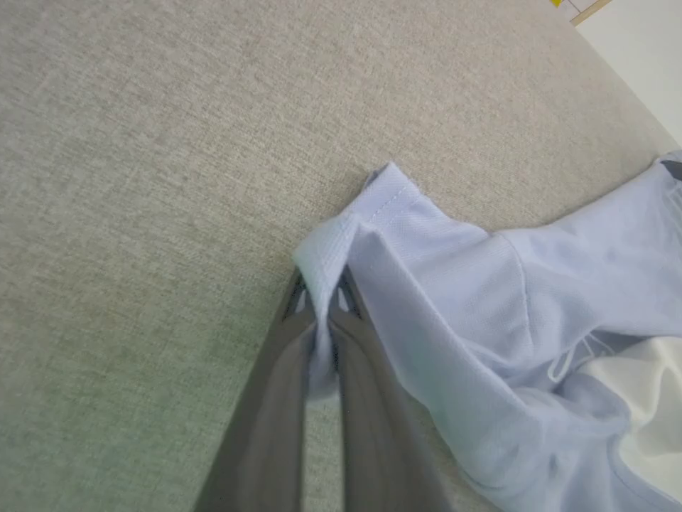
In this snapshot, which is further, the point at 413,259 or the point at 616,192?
the point at 616,192

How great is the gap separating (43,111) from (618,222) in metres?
0.313

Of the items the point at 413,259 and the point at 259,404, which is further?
the point at 413,259

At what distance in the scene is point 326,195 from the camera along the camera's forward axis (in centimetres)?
13.3

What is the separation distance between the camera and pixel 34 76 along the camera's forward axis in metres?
0.090

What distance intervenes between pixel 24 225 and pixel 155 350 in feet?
0.166

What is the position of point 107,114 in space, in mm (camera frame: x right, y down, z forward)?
(-73, -45, 99)

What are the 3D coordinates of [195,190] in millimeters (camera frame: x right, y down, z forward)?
(-48, -22, 109)

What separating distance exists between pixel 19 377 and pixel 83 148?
67 millimetres

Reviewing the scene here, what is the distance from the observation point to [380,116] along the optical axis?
15.2cm

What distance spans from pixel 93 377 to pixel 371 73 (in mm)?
157

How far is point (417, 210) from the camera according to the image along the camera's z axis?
0.146 m

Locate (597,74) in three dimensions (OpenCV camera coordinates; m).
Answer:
(0.210, -0.149, 0.288)

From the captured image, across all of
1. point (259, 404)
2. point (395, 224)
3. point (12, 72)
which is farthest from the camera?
point (395, 224)

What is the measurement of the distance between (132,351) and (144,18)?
11.2 cm

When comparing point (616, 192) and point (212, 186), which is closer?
point (212, 186)

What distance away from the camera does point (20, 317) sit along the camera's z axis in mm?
84

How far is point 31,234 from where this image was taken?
86 millimetres

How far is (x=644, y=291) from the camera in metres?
0.238

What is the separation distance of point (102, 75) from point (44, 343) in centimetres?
8.3

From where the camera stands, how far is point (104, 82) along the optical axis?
0.328 feet

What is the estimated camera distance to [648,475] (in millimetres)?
186

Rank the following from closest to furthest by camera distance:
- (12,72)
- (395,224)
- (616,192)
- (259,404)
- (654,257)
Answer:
(259,404)
(12,72)
(395,224)
(616,192)
(654,257)
